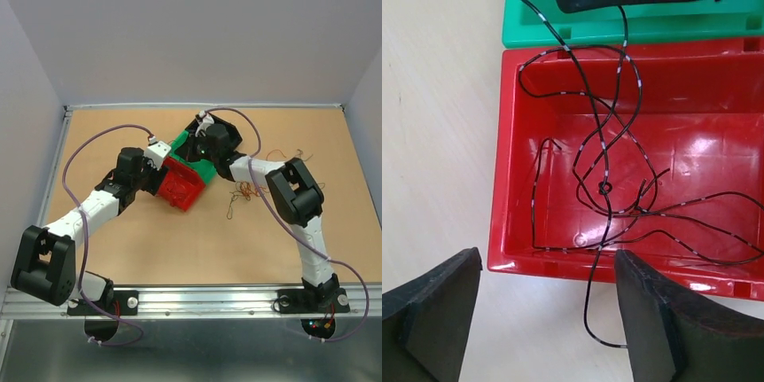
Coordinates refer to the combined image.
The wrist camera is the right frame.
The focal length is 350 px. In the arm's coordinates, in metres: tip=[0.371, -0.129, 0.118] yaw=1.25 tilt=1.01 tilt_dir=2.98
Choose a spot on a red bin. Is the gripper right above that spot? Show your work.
Red bin: at (513, 159)
Spot straight below the gripper: (560, 255)
Error right in the picture ≈ -0.026 m
Error up in the picture ≈ 0.052 m
Picture right, in the arm's axes = (cos(yaw), sin(yaw)) = (cos(1.25), sin(1.25)) = (0.315, 0.949)
Picture up, in the arm's axes = (-sin(yaw), cos(yaw)) = (-0.949, 0.315)
Move = error right * picture right + error up * picture up = -0.026 * (0.315, 0.949) + 0.052 * (-0.949, 0.315) = (-0.058, -0.008) m
Goal = tip + move = (0.371, -0.129) + (-0.058, -0.008) = (0.313, -0.137) m
Length of the move = sqrt((-0.058)^2 + (-0.008)^2) = 0.059 m
Lined up (within 0.02 m)? 0.059 >= 0.02, so no
